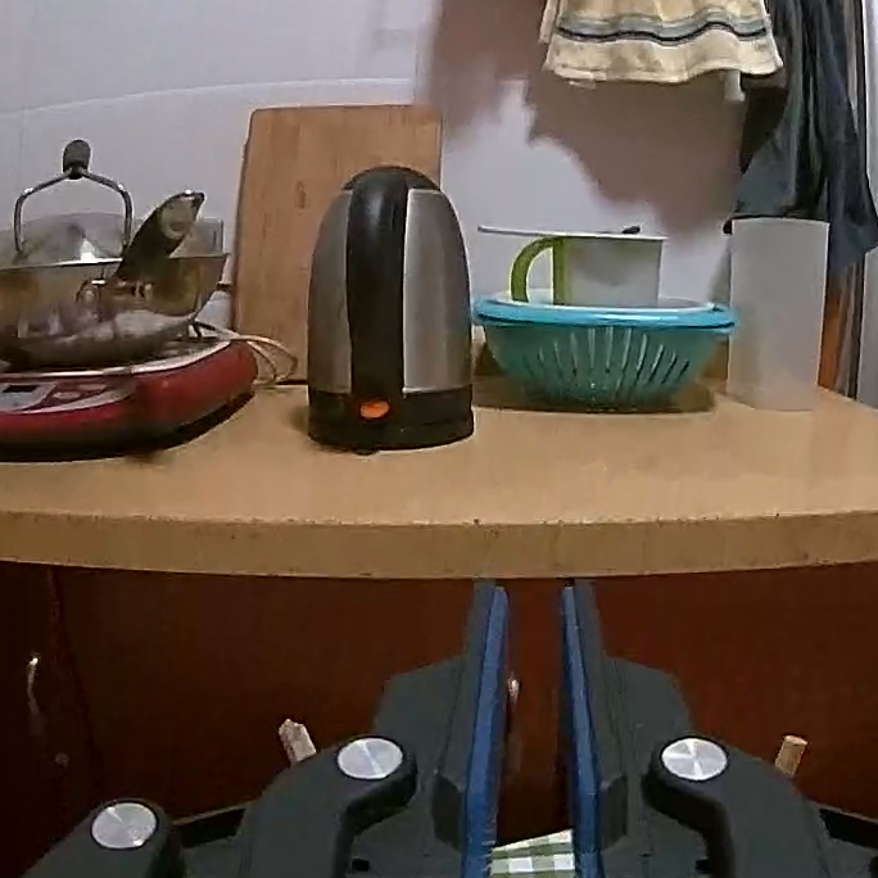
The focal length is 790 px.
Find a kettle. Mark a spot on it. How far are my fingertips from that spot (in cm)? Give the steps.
Where the fingertips would meet: at (530, 619), depth ≈ 13.1 cm
Kettle: at (390, 307), depth ≈ 61.5 cm
Forward = object depth - fingertip depth = 61.5 - 13.1 = 48.4 cm
Right of the fingertips ≈ -11.1 cm
Down from the fingertips ≈ -11.8 cm
Total distance = sqrt(forward^2 + right^2 + down^2) = sqrt(48.4^2 + (-11.1)^2 + (-11.8)^2) = 51.0 cm
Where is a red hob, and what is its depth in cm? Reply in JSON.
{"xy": [85, 398], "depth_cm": 57.7}
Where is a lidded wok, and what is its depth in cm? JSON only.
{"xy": [78, 301], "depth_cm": 61.4}
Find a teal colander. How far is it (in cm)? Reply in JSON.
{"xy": [603, 349], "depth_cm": 77.8}
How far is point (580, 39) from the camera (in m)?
0.919
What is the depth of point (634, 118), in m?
1.009
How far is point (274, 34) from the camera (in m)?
0.936
